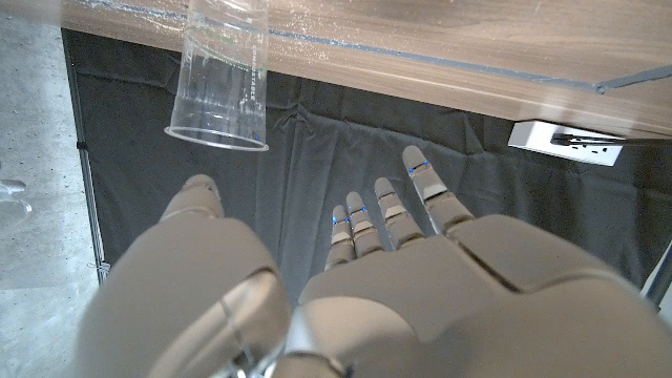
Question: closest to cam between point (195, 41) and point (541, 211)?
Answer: Point (195, 41).

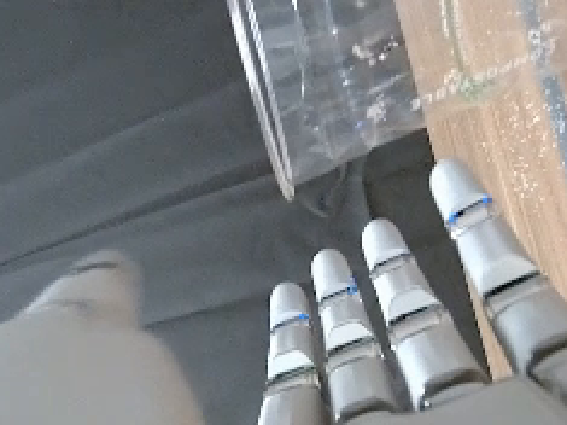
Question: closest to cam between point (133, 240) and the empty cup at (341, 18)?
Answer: The empty cup at (341, 18).

